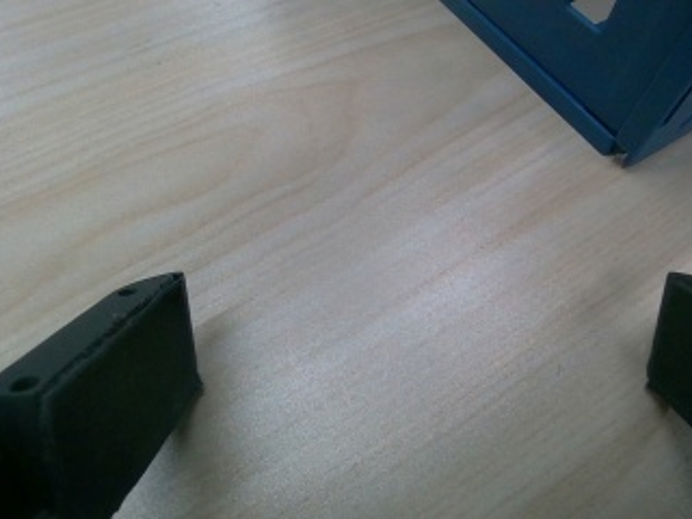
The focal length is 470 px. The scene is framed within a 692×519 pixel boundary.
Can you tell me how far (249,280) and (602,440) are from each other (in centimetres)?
8.1

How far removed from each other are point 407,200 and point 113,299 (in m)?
0.070

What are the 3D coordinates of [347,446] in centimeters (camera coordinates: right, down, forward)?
(0.0, 3.6, 9.1)

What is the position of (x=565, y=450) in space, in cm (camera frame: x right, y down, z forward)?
(4.3, 3.7, 8.8)

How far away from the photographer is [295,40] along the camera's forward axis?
145mm

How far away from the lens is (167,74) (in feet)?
0.462

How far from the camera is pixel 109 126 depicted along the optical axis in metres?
0.132

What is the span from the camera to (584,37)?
11.2cm

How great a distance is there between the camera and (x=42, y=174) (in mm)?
125

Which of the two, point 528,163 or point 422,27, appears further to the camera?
point 422,27

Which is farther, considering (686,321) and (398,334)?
(398,334)

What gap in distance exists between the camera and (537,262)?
107mm

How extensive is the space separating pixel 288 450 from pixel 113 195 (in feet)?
0.254

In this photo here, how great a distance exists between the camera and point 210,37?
0.484ft

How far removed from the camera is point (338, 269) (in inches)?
4.28

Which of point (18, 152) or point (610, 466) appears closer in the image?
point (610, 466)

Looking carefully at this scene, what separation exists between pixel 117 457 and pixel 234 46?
0.403 ft
